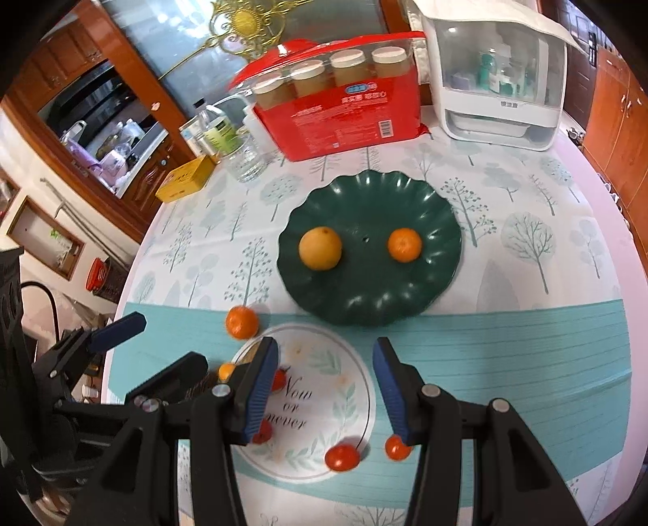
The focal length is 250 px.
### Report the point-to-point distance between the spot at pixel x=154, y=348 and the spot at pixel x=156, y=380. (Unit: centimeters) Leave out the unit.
38.0

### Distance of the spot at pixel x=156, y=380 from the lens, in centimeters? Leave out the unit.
9.4

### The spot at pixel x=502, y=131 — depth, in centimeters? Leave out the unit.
31.1

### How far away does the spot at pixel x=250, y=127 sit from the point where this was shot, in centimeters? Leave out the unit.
46.9

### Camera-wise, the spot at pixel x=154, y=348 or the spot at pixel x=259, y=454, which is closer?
spot at pixel x=259, y=454

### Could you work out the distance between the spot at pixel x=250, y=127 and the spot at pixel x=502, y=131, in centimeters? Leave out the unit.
52.9

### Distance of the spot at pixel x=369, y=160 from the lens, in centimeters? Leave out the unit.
40.8

